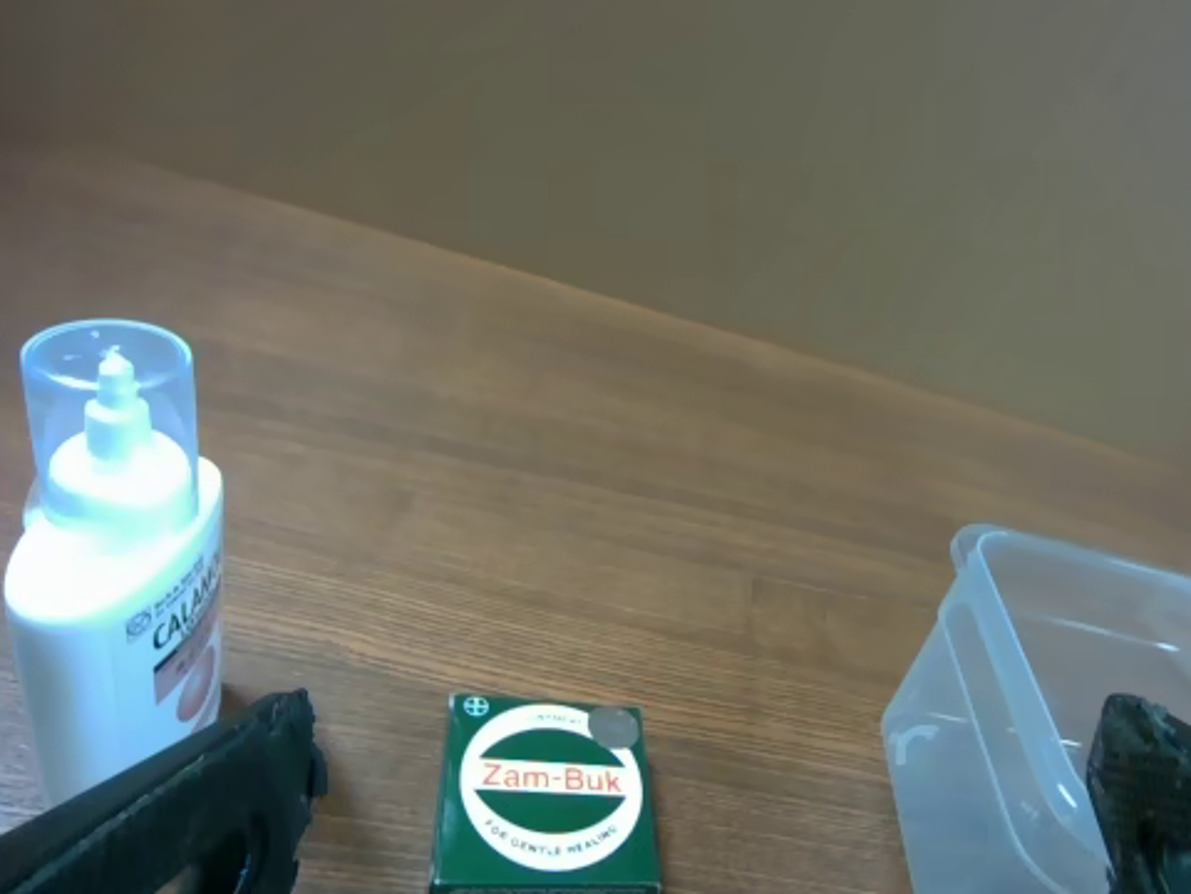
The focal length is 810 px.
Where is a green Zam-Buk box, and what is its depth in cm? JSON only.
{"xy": [544, 798], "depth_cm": 23.8}
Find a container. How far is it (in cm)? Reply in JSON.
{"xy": [1073, 624], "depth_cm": 31.8}
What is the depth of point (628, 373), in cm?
52.3
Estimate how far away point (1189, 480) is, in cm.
67.7
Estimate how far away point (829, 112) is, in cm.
53.5
